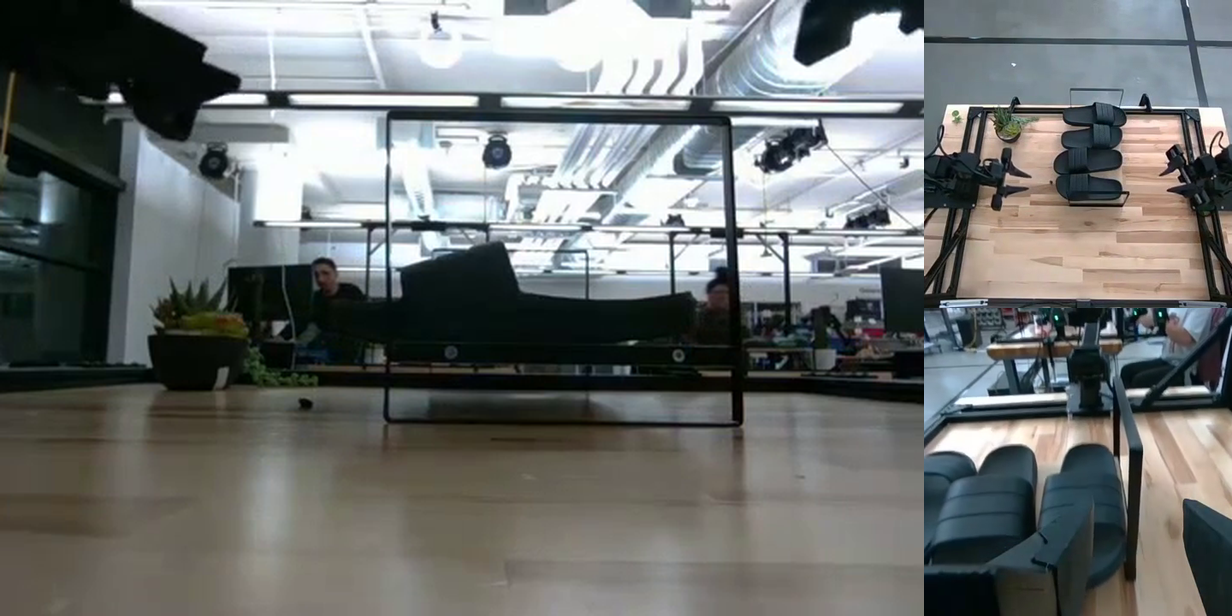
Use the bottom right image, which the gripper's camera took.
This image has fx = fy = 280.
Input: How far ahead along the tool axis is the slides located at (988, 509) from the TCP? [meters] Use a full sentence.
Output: The along-axis distance from the fingertips to the slides located at (988, 509) works out to 0.156 m.
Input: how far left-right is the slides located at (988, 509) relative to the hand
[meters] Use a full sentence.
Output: The sideways correction needed to align the end effector with the slides located at (988, 509) is 0.144 m to the left.
